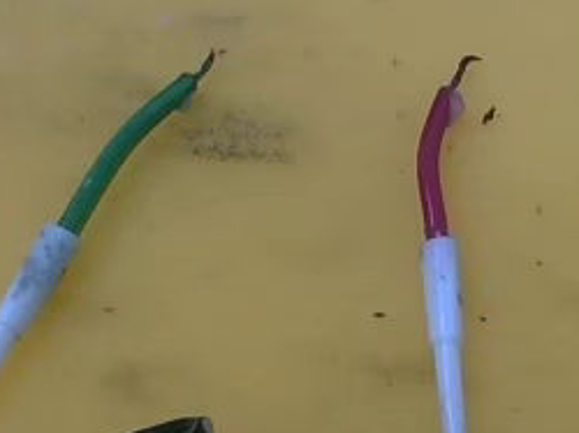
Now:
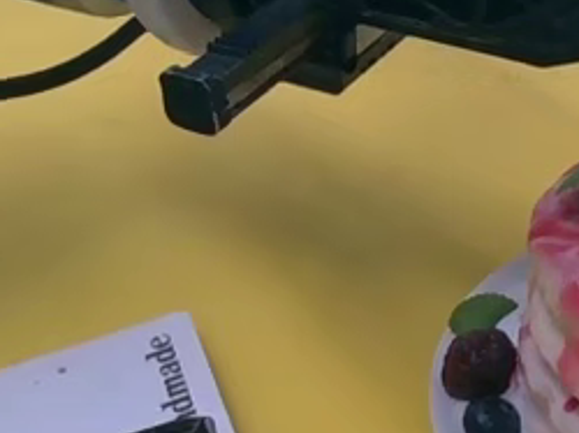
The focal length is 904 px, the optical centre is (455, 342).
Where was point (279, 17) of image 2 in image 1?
out of view
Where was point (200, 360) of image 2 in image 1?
out of view
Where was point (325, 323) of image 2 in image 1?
out of view
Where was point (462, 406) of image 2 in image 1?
out of view
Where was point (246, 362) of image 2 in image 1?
out of view
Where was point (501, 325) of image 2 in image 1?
out of view
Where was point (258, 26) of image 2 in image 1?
out of view
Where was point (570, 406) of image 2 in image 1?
out of view
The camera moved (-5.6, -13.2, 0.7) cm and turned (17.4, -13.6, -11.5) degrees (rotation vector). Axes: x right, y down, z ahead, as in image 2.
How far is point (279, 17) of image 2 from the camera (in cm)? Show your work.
In image 1: out of view, so can't triangulate
Estimated depth ~ 18.6 cm
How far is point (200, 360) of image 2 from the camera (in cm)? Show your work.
In image 1: out of view, so can't triangulate
Estimated depth ~ 24.0 cm
